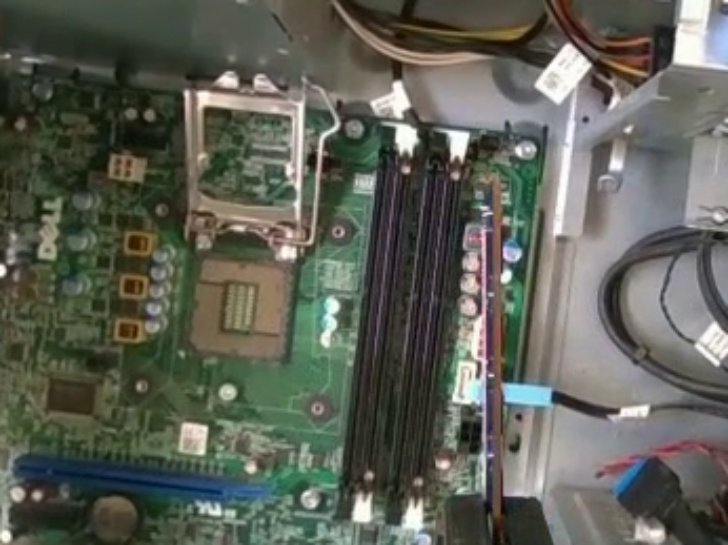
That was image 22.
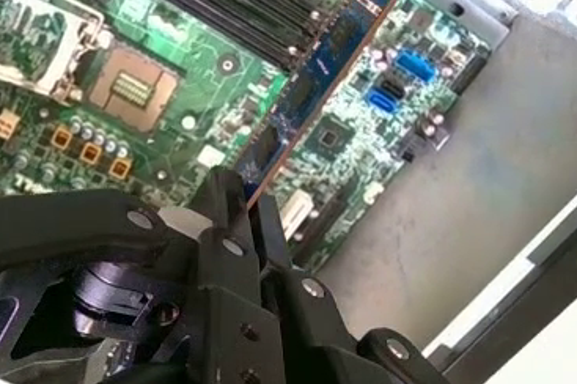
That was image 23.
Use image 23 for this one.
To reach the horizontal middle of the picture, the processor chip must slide right.
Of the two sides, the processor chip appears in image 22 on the left.
